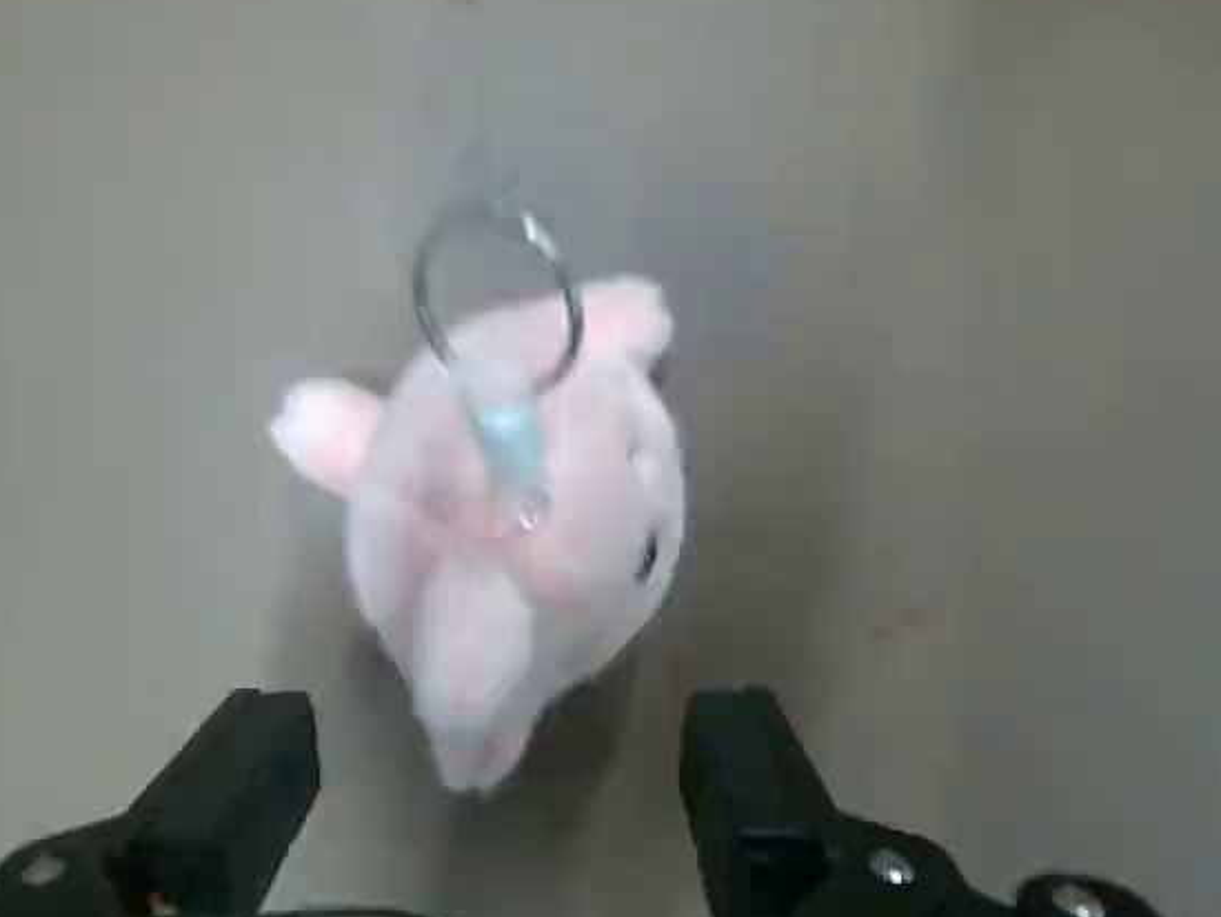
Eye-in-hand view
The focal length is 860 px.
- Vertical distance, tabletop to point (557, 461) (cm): 8.0
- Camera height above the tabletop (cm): 22.5
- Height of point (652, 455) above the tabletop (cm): 6.3
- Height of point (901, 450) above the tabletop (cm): 0.0
